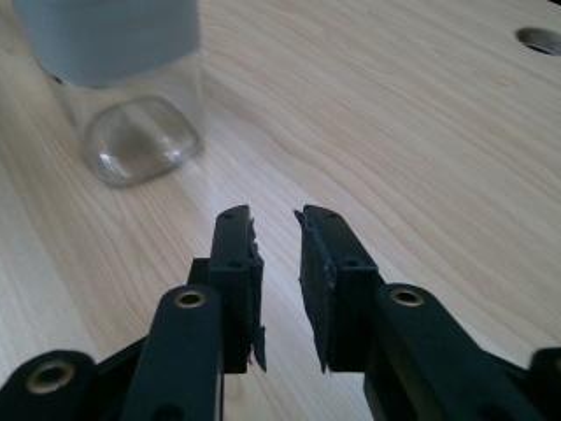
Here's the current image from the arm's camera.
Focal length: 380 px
[request] How far would I have to move to get from the point at (x=92, y=235) to the point at (x=518, y=193) in a straight line? In cm, please. Tell me briefly.
[reply] roughly 24.8 centimetres
[request] Distance from camera: which is greater, the point at (x=92, y=137) or the point at (x=518, y=193)? Tell me briefly.
[reply] The point at (x=518, y=193).
[request] The point at (x=92, y=235) or the point at (x=351, y=39), which one's closer? Tell me briefly.
[reply] The point at (x=92, y=235) is closest.
[request] Work out how far the point at (x=425, y=328) is from the camera's viewpoint. In cm, please. Tell me briefly.
[reply] It's 6.4 centimetres away.
